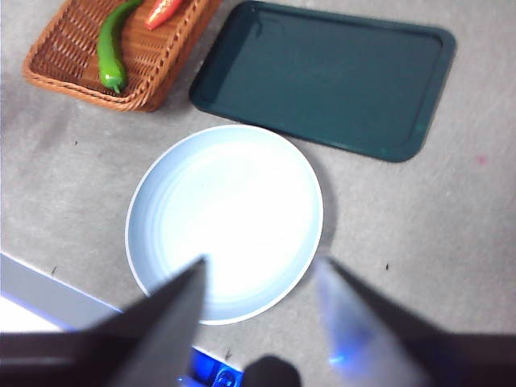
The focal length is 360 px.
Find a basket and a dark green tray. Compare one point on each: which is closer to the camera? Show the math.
Basket: at (76, 76), depth ≈ 48.5 cm
Dark green tray: at (322, 76), depth ≈ 40.1 cm
Depths: 40.1 < 48.5
Closer: dark green tray
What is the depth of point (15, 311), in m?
0.40
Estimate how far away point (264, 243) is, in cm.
35.4
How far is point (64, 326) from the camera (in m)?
0.38
